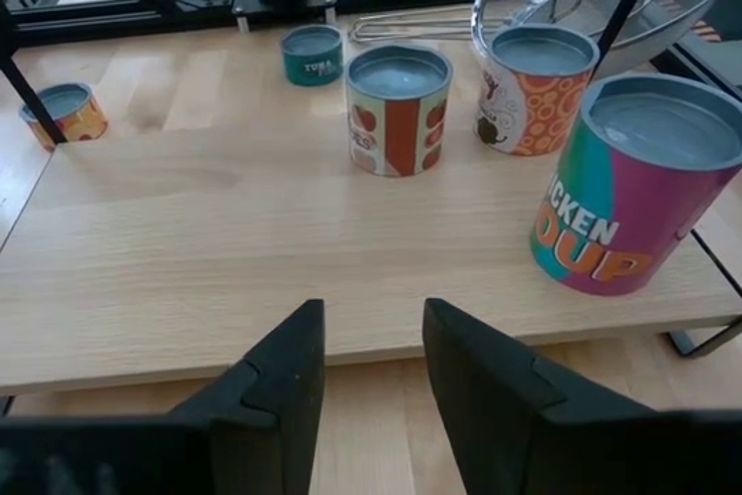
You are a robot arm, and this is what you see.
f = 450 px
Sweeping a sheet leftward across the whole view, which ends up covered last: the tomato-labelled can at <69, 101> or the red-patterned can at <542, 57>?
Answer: the tomato-labelled can
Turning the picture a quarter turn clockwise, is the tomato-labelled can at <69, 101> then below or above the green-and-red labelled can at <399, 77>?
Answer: above
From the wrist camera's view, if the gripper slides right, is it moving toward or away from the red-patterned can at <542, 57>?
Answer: toward
